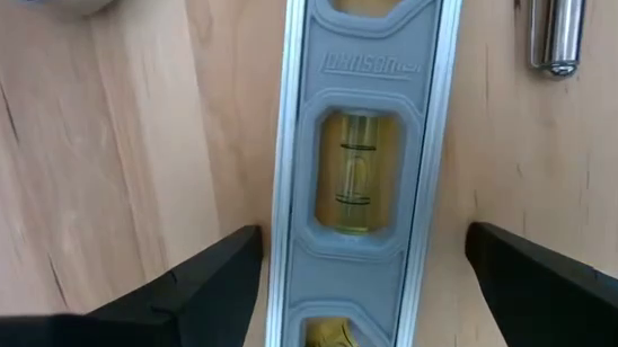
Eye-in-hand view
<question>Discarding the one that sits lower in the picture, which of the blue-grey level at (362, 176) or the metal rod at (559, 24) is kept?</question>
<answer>The metal rod.</answer>
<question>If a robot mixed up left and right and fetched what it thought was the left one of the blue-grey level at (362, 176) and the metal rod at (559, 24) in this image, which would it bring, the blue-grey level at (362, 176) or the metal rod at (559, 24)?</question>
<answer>The metal rod.</answer>
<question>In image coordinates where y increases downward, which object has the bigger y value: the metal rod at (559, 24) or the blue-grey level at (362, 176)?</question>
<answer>The blue-grey level.</answer>
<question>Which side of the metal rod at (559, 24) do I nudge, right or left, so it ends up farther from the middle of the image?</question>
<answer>Left.</answer>
